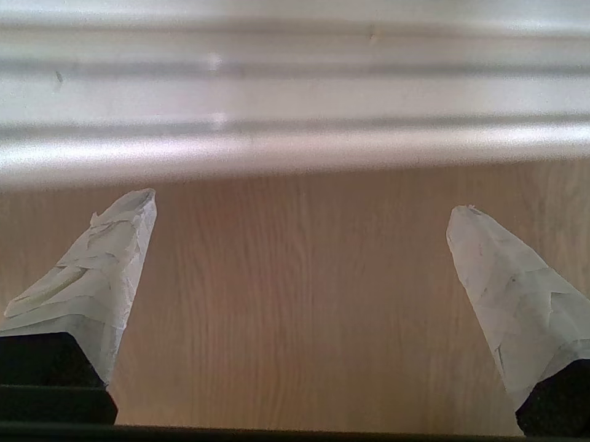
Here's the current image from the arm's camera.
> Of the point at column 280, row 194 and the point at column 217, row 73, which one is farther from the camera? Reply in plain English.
I think the point at column 280, row 194.
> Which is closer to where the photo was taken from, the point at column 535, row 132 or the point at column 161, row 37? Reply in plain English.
Should be the point at column 161, row 37.
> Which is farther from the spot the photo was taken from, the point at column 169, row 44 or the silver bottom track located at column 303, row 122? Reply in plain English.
The silver bottom track located at column 303, row 122, it's more distant.
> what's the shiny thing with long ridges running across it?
it looks like a silver metal track or panel with long grooves.
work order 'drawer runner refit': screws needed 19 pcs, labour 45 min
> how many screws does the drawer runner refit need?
19 pcs
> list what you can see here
ridged silver metal, wood-grain surface, two taped gripper fingers
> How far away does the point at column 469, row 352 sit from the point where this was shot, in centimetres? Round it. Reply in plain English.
Maybe 49 centimetres.
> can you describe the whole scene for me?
two gripper fingers wrapped in pale tape reach in from the lower corners over a brown wood-grain surface. a shiny, ridged silver metal piece runs across the top of the view.
